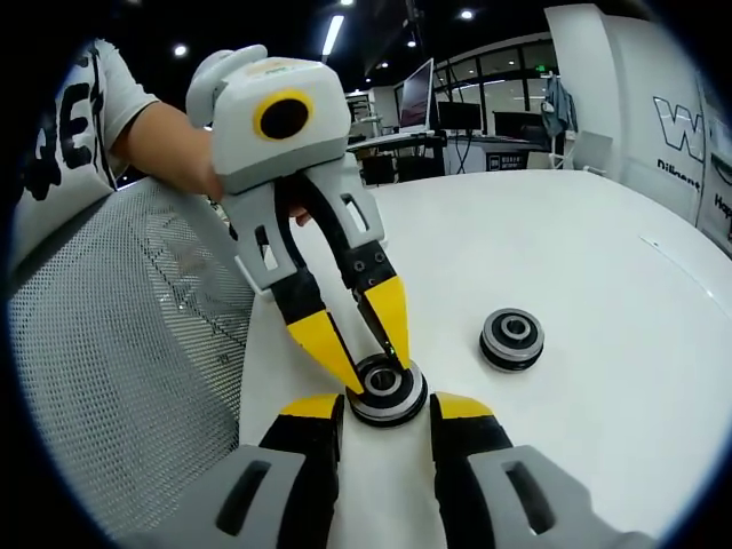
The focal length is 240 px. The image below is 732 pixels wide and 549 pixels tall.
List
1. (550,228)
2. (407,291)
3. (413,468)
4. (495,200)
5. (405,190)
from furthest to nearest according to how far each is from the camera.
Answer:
(405,190) > (495,200) > (550,228) > (407,291) > (413,468)

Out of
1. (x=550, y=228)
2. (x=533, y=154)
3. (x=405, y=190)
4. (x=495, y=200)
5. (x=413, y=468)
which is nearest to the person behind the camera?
(x=413, y=468)

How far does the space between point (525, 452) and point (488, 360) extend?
0.273ft

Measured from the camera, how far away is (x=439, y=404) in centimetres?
9.4

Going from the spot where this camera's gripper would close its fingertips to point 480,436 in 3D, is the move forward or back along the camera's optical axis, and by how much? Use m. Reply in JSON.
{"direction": "back", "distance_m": 0.056}

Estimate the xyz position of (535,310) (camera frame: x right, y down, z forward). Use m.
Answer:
(0.125, 0.023, 0.161)

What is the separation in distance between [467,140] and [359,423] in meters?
2.237

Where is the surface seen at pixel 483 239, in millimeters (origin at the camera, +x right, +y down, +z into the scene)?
(125, -49, 265)

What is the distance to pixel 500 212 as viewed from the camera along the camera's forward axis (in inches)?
12.99

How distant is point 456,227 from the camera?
30.2 cm

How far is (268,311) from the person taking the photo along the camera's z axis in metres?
0.212

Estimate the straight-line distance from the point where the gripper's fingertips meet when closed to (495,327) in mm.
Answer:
77

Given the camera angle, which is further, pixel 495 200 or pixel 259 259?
pixel 495 200

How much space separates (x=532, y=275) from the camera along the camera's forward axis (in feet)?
0.645

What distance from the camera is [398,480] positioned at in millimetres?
86

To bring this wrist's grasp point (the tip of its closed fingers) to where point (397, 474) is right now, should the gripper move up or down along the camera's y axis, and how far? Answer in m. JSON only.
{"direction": "down", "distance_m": 0.032}

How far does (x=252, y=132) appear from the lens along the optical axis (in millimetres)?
82

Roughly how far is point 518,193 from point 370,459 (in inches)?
19.43

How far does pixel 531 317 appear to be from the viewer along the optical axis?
13.4 centimetres

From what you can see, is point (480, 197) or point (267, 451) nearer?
point (267, 451)

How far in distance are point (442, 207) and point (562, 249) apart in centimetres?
20.3

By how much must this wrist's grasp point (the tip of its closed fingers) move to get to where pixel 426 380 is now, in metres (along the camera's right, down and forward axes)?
(0.025, -0.003, 0.008)

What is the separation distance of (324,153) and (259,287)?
80 mm

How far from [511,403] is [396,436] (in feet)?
0.219

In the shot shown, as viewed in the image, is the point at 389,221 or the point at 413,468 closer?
the point at 413,468

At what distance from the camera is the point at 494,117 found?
8.012 feet

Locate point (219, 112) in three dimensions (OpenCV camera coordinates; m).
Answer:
(-0.069, -0.074, 0.069)
